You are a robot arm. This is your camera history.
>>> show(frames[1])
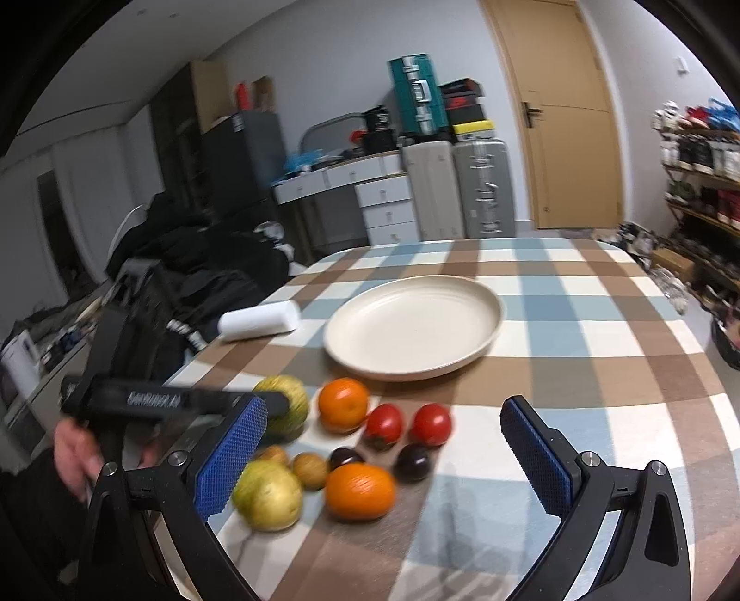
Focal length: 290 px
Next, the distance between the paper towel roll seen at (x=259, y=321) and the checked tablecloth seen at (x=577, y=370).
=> 41.7 cm.
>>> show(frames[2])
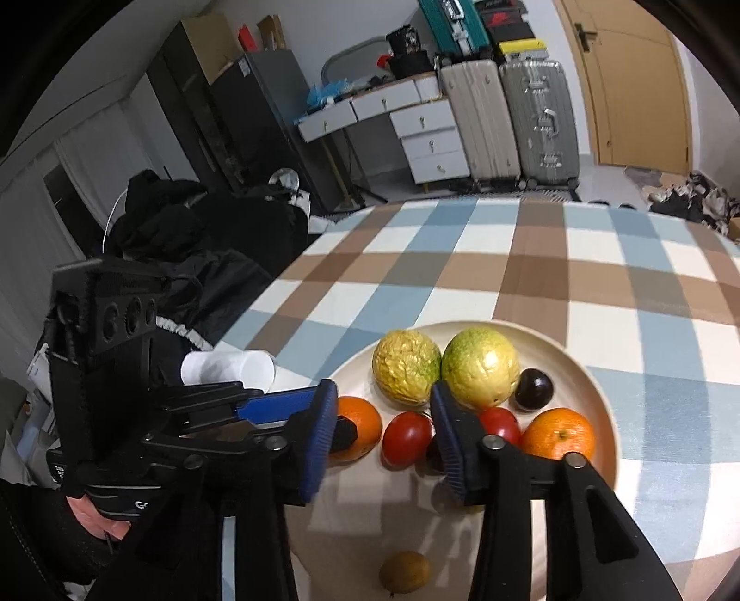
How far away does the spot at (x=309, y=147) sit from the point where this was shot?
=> 187.1 cm.
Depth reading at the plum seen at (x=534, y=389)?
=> 15.6 cm.
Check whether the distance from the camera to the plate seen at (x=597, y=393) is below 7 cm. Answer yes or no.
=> No.
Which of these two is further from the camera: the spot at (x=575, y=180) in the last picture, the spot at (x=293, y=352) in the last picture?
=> The spot at (x=575, y=180) in the last picture.
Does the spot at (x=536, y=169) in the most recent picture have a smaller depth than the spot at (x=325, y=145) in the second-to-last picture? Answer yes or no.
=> Yes.
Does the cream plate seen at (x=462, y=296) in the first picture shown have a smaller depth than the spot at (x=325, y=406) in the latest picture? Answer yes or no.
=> No.
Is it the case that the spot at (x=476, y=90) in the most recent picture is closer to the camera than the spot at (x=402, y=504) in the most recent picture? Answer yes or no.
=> No.
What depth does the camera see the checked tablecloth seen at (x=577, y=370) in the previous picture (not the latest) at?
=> 23.3 cm.
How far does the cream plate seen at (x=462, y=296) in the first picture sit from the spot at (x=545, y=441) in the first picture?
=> 32.2 cm.
